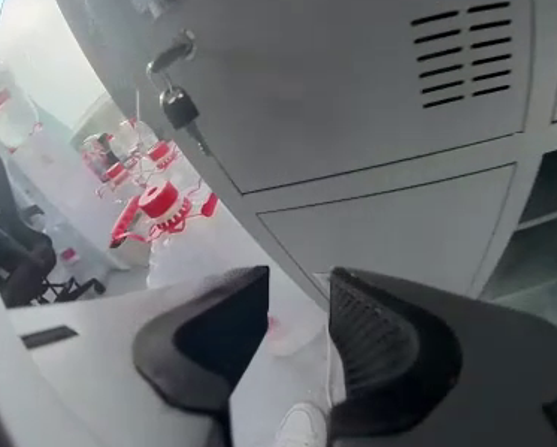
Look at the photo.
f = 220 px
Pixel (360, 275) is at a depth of 9.8 cm.
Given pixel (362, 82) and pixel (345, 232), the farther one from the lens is pixel (345, 232).
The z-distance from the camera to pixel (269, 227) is 27.1 cm.
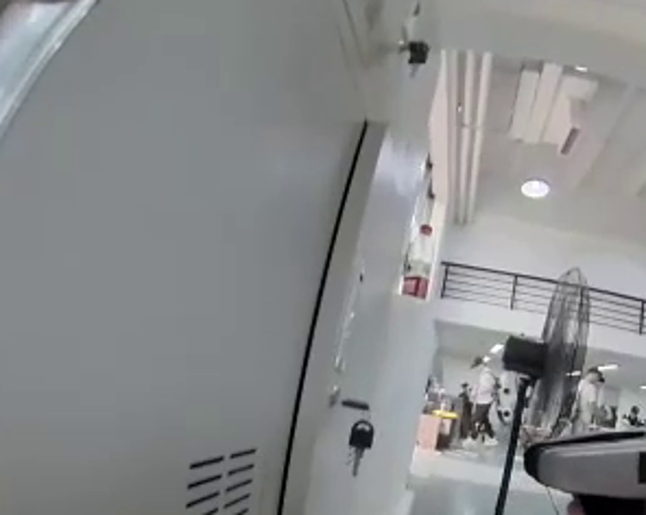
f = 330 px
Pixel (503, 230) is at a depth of 611.3 cm.
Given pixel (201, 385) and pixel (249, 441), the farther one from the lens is pixel (249, 441).
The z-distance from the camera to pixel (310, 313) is 28.4 cm.
